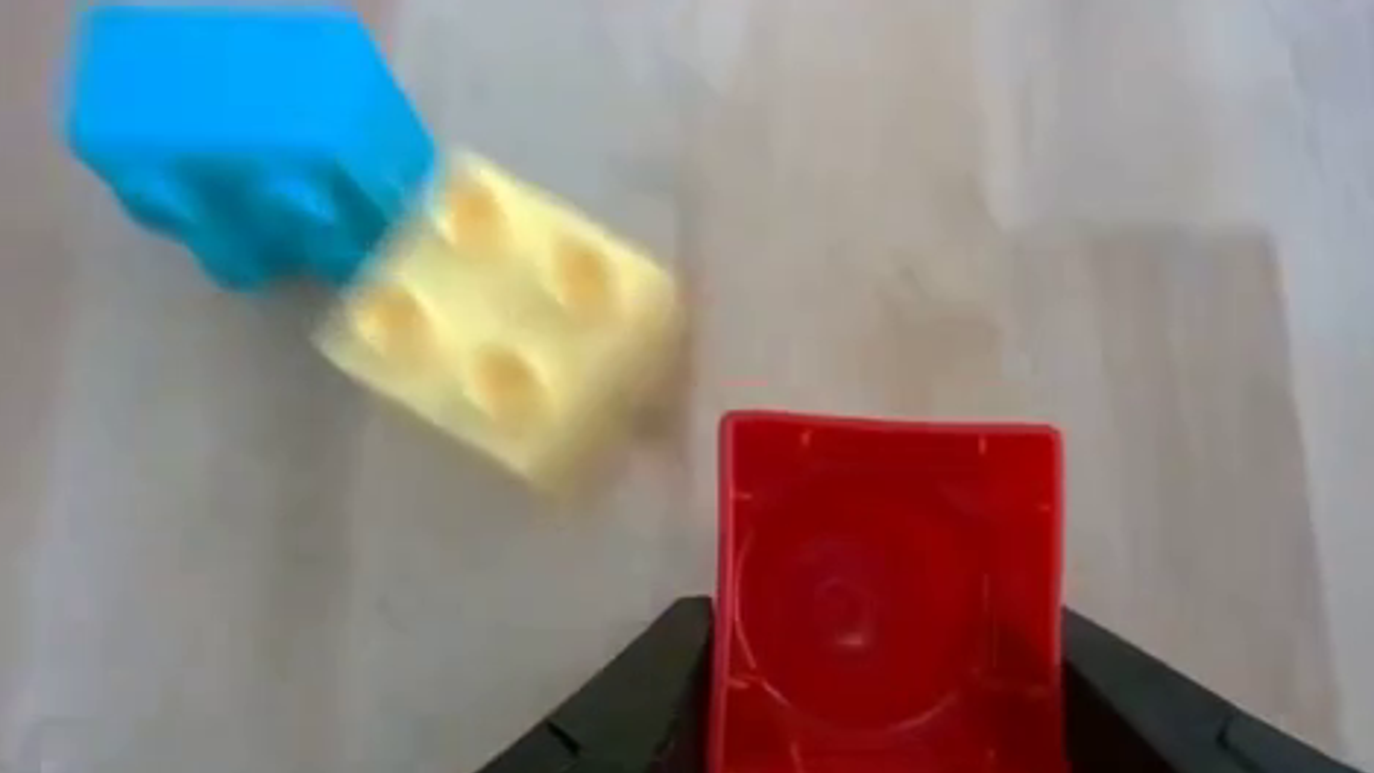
Is the yellow block located at (502, 314)'s width bigger than 2 centimetres?
Yes.
Depth of the red block located at (886, 695) from the viewer in cm?
The depth is 8.2 centimetres.
Between the red block located at (886, 695) and the blue block located at (235, 127), what's the distance in cm?
9.6 centimetres or so.
